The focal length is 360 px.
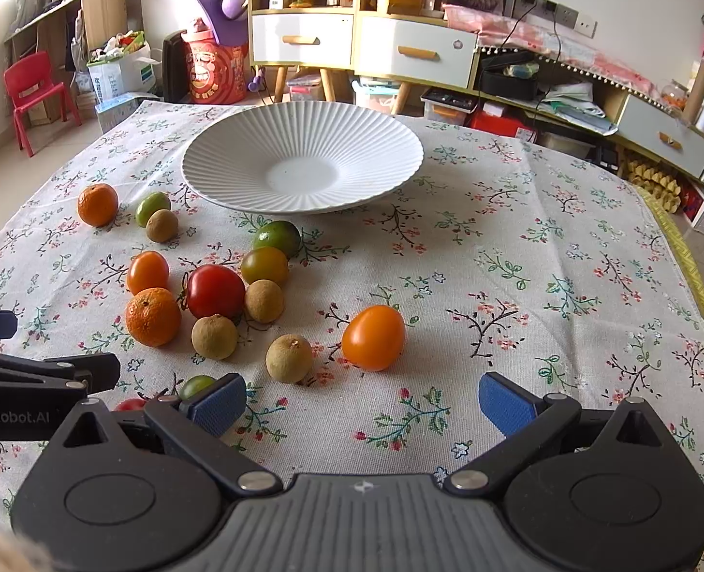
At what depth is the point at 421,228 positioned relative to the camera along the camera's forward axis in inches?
11.00

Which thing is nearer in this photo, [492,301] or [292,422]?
[292,422]

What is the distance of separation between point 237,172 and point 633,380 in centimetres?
35.3

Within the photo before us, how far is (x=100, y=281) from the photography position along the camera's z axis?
0.767ft

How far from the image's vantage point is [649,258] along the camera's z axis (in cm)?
27.4

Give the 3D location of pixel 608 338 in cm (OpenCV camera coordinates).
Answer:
(18.1, 3.7, 20.6)

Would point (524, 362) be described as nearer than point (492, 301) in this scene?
Yes

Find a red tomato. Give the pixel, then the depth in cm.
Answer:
(215, 291), 19.9 cm

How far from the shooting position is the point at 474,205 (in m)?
0.306

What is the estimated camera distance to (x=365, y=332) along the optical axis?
0.183 meters

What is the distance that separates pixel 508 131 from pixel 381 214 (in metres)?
1.018

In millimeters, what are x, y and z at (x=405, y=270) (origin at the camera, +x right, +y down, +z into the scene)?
(37, -11, 248)

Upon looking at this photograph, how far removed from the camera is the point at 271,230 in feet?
0.783

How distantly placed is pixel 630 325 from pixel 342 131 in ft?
1.047

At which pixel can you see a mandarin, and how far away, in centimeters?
[153,315], 18.7 centimeters

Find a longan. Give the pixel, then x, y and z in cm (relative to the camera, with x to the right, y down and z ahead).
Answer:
(289, 357), at (-3.2, 3.6, 18.0)

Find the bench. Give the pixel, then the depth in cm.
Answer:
[583, 262], 25.7 cm

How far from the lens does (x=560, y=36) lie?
81.1 centimetres

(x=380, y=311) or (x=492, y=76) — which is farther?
(x=492, y=76)

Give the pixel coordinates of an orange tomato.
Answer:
[147,272]

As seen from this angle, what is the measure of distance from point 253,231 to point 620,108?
1237 mm

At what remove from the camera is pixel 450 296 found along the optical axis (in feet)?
0.767

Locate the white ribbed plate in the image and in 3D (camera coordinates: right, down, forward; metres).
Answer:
(301, 156), at (-0.050, -0.127, 0.337)
